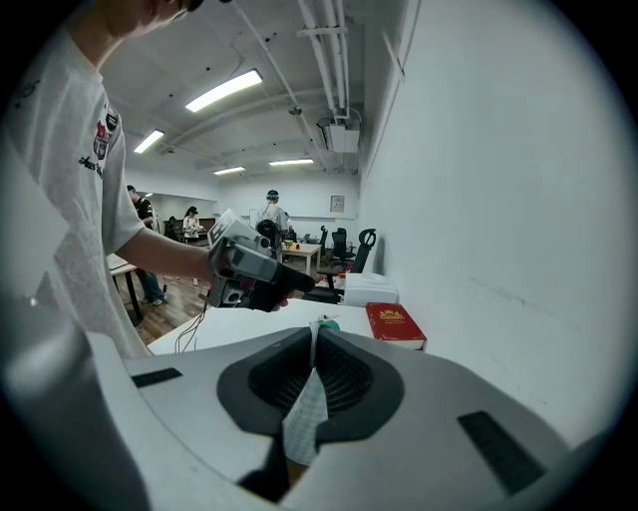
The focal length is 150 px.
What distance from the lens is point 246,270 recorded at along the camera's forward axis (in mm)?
172

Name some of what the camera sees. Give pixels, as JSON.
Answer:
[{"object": "mesh", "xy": [303, 414]}]

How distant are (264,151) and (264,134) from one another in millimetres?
849

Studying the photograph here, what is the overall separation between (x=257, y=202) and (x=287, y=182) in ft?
4.474

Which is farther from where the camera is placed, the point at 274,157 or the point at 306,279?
the point at 274,157

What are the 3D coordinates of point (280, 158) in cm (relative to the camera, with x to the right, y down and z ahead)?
(-116.2, -300.8, 420.5)

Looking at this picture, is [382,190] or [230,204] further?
[230,204]

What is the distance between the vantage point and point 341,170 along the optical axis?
462.8cm

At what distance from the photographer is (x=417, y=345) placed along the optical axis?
425mm

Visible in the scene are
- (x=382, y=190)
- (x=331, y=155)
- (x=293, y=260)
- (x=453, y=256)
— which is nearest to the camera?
(x=453, y=256)

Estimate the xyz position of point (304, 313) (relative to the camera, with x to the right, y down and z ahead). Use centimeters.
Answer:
(-6.1, 28.4, 67.9)

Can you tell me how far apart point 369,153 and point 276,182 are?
3811mm

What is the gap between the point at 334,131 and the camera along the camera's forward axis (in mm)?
2231

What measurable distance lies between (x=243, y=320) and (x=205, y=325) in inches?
6.37

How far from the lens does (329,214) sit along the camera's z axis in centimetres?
511.5

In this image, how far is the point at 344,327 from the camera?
58.4 cm

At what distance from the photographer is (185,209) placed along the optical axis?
167.35 inches

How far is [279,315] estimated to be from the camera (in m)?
0.646
